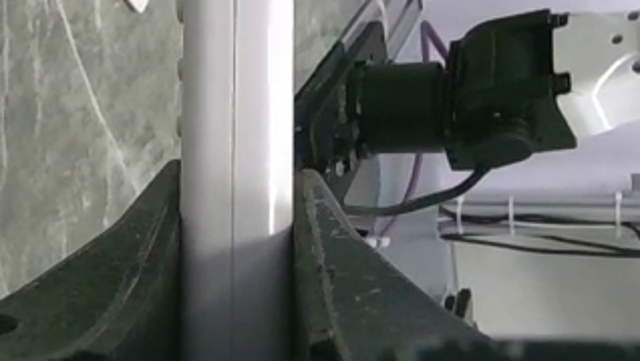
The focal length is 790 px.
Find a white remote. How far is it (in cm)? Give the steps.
Position in the image: (236, 65)
Opposite edges: (182, 168), (292, 168)
Size in the image = 292 - 182 = 110 px
Physical size: about 1.6 cm
Depth = focal length * physical size / size in the image = 790 * 1.6 / 110 = 11.5 cm
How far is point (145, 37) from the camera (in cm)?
31.6
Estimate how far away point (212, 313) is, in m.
0.081
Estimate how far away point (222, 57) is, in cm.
11.4
